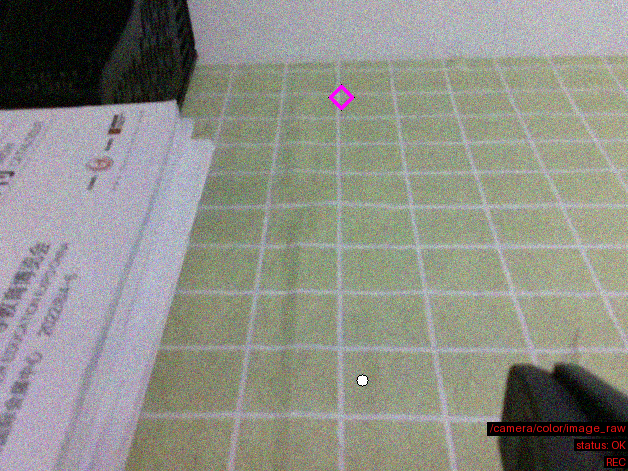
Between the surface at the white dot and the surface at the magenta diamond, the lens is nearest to the surface at the white dot.
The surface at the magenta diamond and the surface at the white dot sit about 26.4cm from each other.
